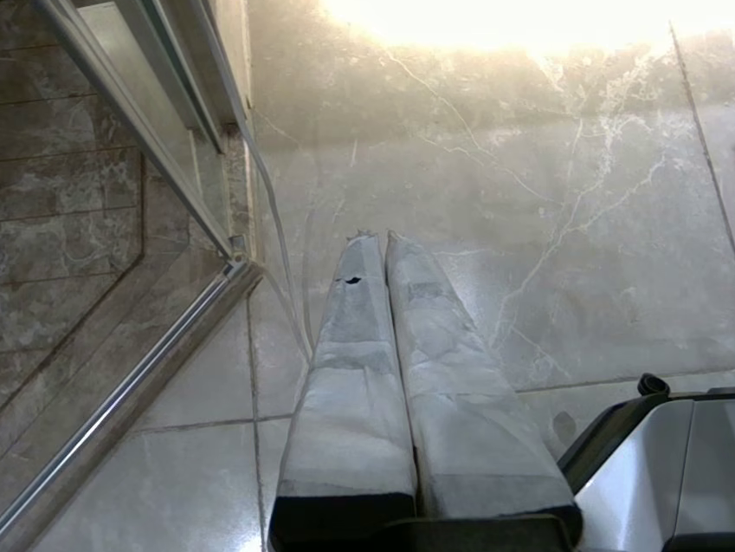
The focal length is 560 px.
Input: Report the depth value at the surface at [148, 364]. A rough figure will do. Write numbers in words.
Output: Fifty-seven centimetres.
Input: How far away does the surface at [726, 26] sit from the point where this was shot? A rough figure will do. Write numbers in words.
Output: Seventy-five centimetres.
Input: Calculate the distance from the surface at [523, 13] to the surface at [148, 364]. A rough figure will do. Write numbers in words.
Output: Sixty-four centimetres.
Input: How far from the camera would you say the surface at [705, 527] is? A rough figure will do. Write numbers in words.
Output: Thirty-eight centimetres.
